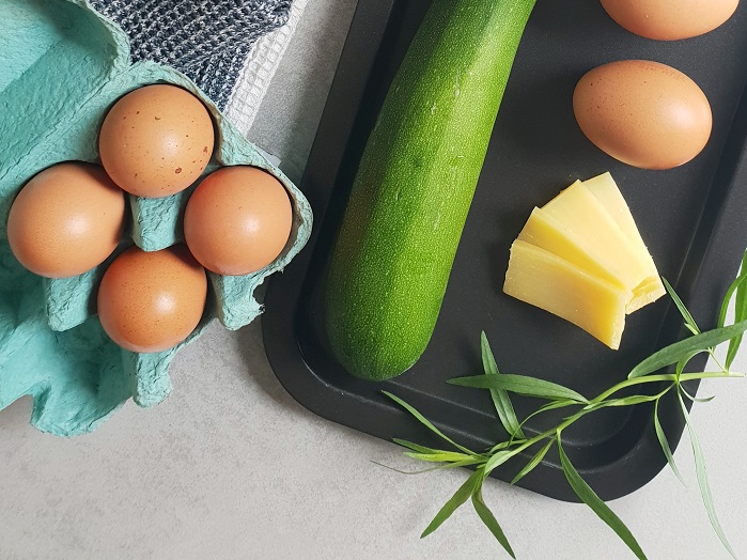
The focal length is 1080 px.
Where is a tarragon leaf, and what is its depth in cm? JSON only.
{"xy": [743, 290], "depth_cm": 43.7}
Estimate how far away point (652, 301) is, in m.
0.459
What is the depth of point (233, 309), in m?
0.417
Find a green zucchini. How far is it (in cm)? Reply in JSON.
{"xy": [440, 134], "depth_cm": 42.7}
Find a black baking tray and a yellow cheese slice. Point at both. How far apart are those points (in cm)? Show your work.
Black baking tray: at (546, 125), depth ≈ 46.0 cm
Yellow cheese slice: at (632, 234), depth ≈ 45.1 cm
Difference across the image ≈ 5.7 cm
Depth difference = 46.0 - 45.1 = 0.9 cm
Distance = √(difference across the image² + depth difference²) = √(5.7² + 0.9²) = 5.8 cm
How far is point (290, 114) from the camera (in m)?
0.467
